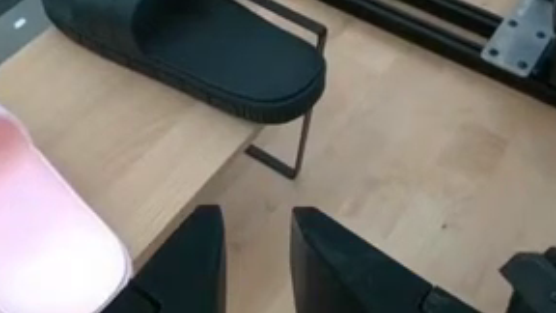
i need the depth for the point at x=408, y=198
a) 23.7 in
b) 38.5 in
a)
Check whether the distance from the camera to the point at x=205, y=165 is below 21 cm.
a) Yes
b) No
b)
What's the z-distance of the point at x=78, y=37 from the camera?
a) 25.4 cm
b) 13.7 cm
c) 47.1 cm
c)
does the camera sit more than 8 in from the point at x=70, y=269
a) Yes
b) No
a)
